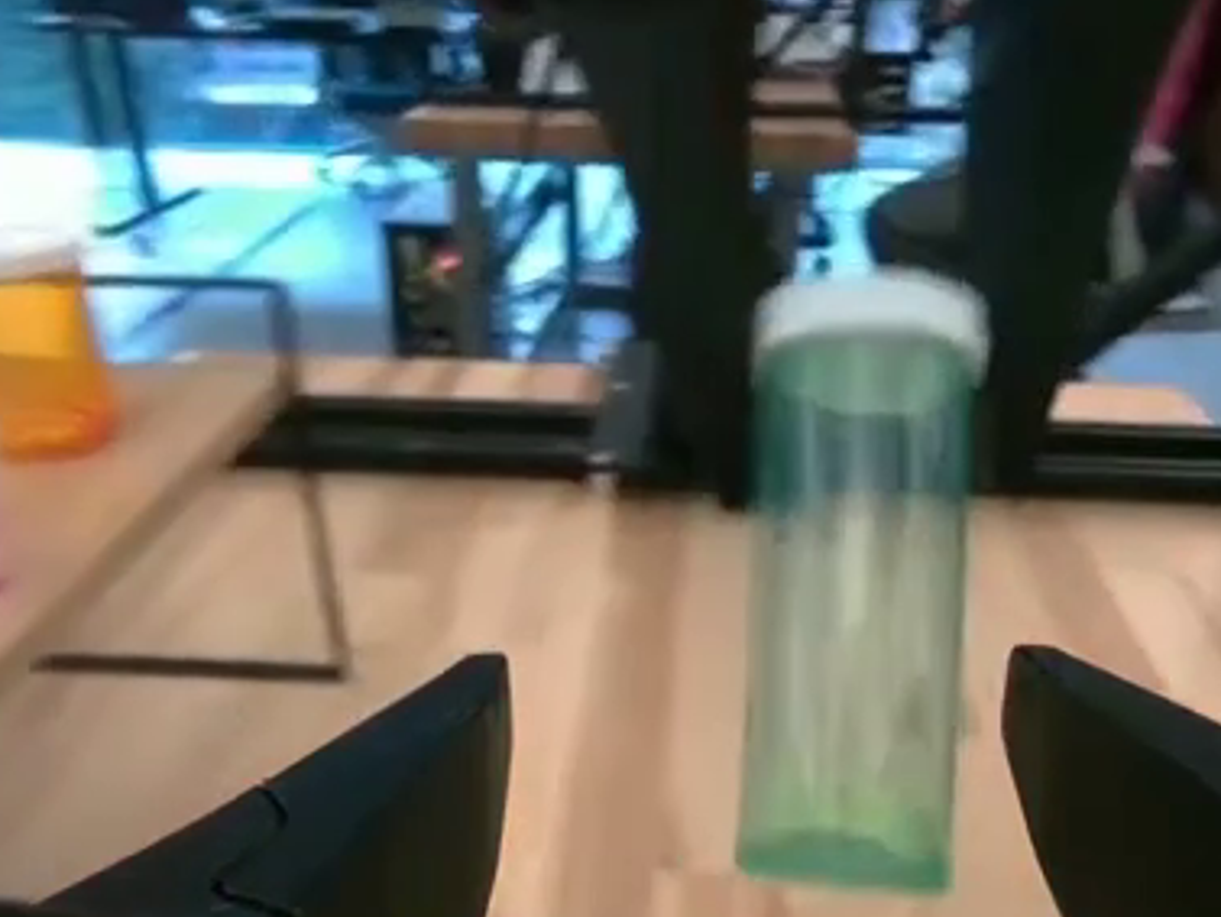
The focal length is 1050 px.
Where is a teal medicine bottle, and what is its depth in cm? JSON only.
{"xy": [863, 584], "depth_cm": 10.5}
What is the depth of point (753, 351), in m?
0.115
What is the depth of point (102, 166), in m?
3.986
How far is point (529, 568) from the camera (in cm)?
55.0
